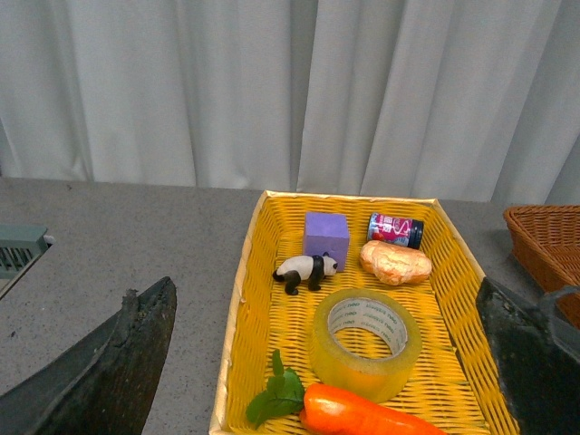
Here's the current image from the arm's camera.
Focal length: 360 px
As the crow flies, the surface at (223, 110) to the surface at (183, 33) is 13 centimetres.
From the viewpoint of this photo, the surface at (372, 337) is 43 centimetres away.
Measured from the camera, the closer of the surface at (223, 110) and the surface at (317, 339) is the surface at (317, 339).
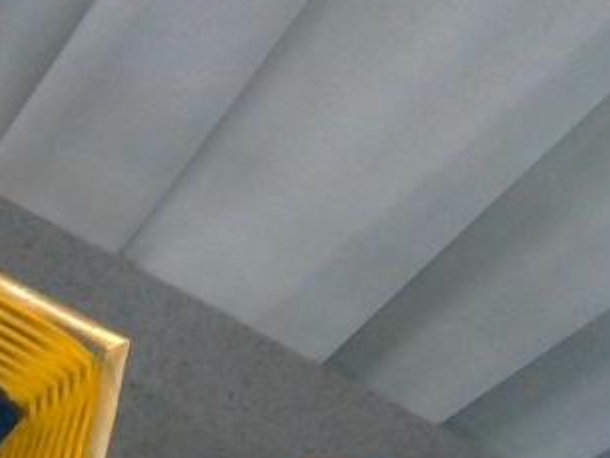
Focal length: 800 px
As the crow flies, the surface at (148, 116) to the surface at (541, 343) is 30 centimetres.
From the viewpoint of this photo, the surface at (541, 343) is 54 centimetres away.
